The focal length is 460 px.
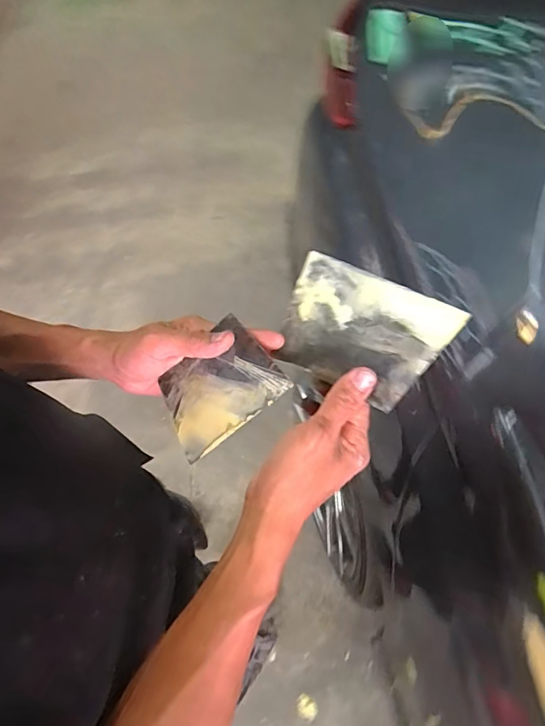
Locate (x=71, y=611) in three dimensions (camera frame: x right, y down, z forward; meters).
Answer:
(-0.117, 0.144, 0.274)

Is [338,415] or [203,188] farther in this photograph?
[203,188]

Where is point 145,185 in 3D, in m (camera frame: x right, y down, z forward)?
(-0.545, -0.764, 1.972)

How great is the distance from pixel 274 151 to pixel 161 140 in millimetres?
641

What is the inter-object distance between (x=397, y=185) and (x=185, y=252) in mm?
848

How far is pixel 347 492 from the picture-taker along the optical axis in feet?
3.04

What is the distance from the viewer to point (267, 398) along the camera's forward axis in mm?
377

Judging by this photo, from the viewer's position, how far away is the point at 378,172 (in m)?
1.37

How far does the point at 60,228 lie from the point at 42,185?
1.013ft

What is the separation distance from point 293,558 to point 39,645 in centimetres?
111.1

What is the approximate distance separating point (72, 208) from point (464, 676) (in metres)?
2.00

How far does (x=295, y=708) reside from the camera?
1152mm

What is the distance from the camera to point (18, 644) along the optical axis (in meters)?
0.23

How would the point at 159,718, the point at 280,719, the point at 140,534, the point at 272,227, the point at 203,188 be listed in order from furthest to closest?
the point at 203,188 > the point at 272,227 > the point at 280,719 > the point at 140,534 > the point at 159,718

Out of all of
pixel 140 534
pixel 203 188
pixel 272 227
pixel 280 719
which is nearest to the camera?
pixel 140 534

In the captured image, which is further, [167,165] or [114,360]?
[167,165]

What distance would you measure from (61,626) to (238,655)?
127 millimetres

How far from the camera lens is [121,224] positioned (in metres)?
1.87

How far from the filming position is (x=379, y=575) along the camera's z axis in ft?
3.04

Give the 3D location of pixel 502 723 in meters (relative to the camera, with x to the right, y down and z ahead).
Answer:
(0.444, 0.697, 0.903)

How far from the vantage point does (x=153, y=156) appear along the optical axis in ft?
6.79

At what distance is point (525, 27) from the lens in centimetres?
66.2

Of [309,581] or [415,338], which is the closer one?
[415,338]
